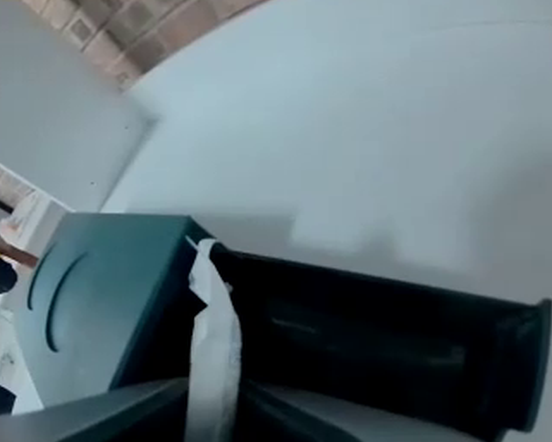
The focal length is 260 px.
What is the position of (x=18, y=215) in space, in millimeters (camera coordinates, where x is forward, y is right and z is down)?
(914, -1285, -64)

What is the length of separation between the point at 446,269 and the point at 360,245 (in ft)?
0.170

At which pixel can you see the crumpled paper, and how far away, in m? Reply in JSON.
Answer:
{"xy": [212, 348], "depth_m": 0.091}

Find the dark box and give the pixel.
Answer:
(392, 329)

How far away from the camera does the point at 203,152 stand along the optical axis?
0.298 m

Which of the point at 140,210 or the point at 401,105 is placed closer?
the point at 401,105

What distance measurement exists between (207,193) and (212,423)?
212 mm

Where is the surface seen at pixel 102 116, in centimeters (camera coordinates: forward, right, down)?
(36.3, -28.0, -18.7)

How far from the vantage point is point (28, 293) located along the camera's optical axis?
0.626ft

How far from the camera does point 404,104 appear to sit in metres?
0.207

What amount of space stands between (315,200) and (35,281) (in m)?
0.293

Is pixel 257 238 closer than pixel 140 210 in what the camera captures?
Yes

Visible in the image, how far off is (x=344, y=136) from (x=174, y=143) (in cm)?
23.9

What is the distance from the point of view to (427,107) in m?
0.196

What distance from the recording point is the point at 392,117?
0.206 meters

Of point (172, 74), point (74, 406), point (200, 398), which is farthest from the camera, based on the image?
point (172, 74)

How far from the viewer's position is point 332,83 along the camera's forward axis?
0.255m

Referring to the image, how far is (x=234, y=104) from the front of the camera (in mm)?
317

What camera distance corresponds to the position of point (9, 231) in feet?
2.196
